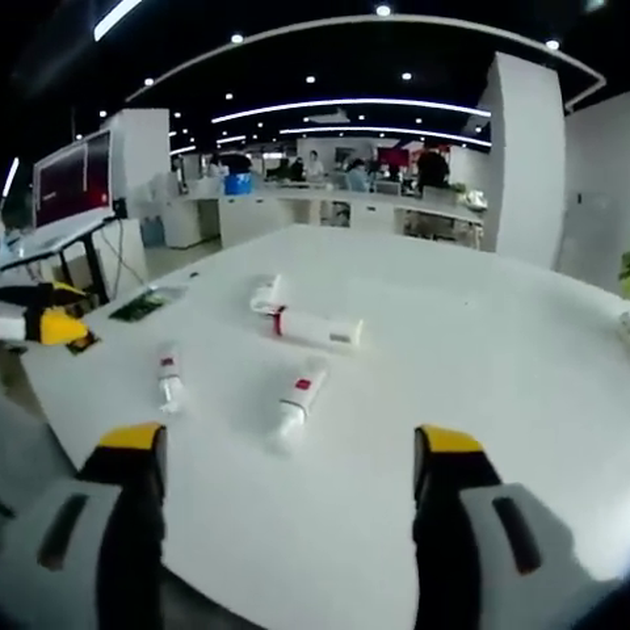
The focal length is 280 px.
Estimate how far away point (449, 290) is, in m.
0.546
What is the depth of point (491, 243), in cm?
205.1
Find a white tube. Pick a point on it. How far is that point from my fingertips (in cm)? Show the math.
Where the fingertips would meet: at (309, 419), depth ~ 12.8 cm
White tube: at (295, 324), depth ~ 39.7 cm
Ahead = object depth - fingertip depth = 39.7 - 12.8 = 26.9 cm
Right of the fingertips ~ 0.2 cm
Down from the fingertips ~ -3.0 cm
Total distance = sqrt(ahead**2 + right**2 + down**2) = sqrt(26.9**2 + 0.2**2 + (-3.0)**2) = 27.1 cm
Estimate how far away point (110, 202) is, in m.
0.565
